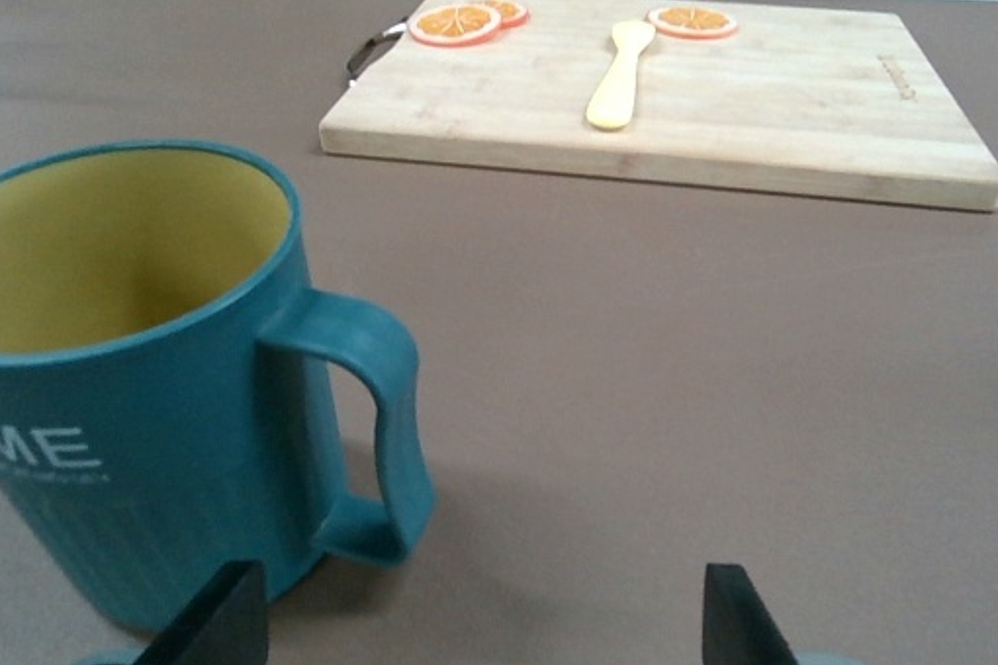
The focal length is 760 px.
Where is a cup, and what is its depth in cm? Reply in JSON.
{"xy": [128, 372], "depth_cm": 13.5}
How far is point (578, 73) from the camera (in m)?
0.434
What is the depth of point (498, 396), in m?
0.258
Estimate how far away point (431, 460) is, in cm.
23.6
